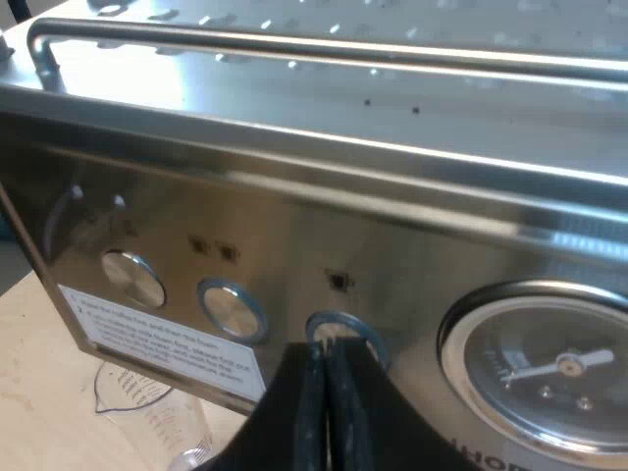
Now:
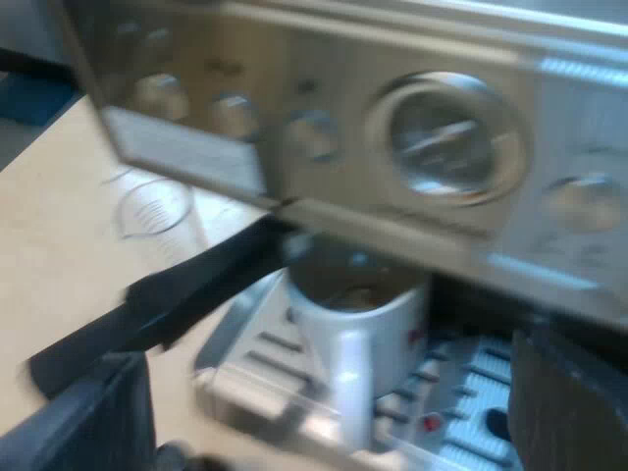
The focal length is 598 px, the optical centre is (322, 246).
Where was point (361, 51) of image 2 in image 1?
[430, 240]
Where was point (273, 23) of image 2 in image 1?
[287, 194]
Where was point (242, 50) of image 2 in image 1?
[240, 229]
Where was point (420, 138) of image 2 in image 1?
[524, 363]
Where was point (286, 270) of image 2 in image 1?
out of view
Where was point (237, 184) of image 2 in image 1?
[234, 393]
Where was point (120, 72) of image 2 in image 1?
[71, 246]
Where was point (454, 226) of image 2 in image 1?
out of view
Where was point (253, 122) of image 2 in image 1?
[255, 320]
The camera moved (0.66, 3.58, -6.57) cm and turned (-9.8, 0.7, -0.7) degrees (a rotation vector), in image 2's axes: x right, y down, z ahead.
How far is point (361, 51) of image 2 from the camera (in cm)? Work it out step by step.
Match in image 1: (430, 240)
Lens distortion: small
Corrected for the turn = (430, 240) rotated by (9.8, -0.7, 0.7) degrees = (425, 138)
Parallax in y = 138 - 51 = 87 px
Pixels from centre = 138 - 246 = -108 px
Depth = (focal length * move down - pixels from centre * move ahead) / parallax = (598 * 3.58 - (-108) * (-6.57)) / 87 = (2140.84 - 709.56) / 87 = 1431.28 / 87 = 16.5 cm
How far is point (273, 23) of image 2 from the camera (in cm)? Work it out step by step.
Match in image 1: (287, 194)
Lens distortion: small
Corrected for the turn = (287, 194) rotated by (9.8, -0.7, 0.7) degrees = (280, 88)
Parallax in y = 88 - 23 = 65 px
Pixels from centre = 88 - 246 = -158 px
Depth = (focal length * move down - pixels from centre * move ahead) / parallax = (598 * 3.58 - (-158) * (-6.57)) / 65 = (2140.84 - 1038.06) / 65 = 1102.78 / 65 = 17.0 cm
